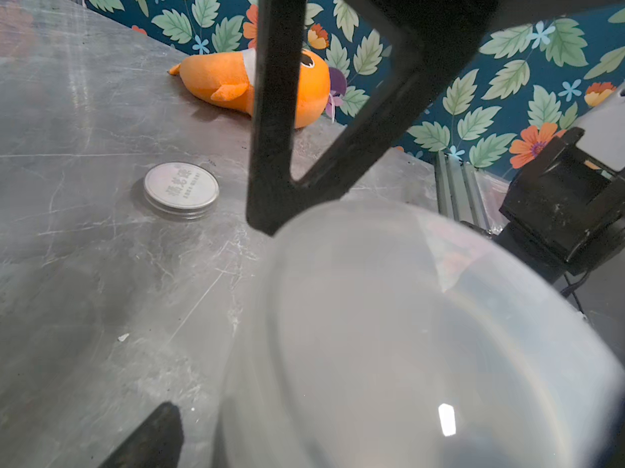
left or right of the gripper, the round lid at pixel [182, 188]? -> Left.
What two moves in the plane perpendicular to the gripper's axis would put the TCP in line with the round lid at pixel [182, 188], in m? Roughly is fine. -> 0.12 m left and 0.02 m down.
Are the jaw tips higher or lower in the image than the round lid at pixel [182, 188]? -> Lower.
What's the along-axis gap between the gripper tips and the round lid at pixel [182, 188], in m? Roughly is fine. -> About 0.23 m.
